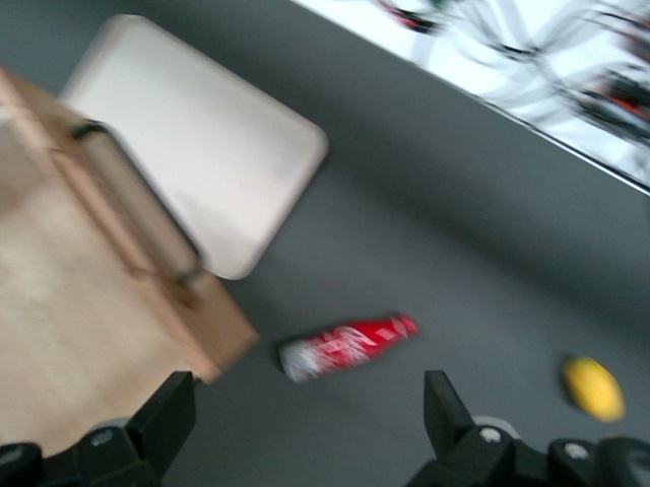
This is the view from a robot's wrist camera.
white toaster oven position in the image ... no white toaster oven visible
